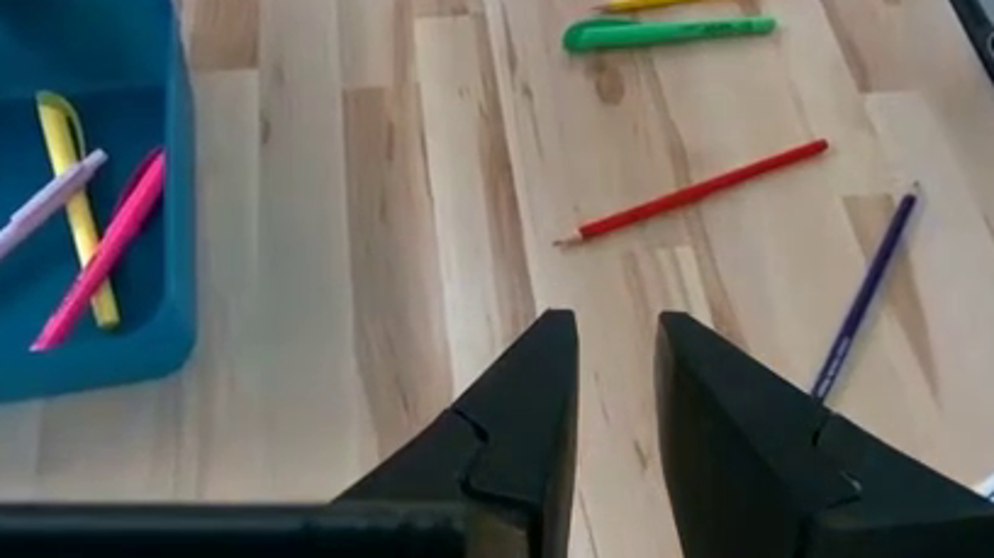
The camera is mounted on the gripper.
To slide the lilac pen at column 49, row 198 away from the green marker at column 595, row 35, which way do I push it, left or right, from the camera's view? Left
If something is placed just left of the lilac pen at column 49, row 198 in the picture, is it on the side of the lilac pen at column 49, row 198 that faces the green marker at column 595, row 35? No
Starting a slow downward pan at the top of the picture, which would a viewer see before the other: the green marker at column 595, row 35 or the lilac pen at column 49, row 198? The green marker
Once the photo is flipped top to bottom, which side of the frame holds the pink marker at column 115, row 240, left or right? Left
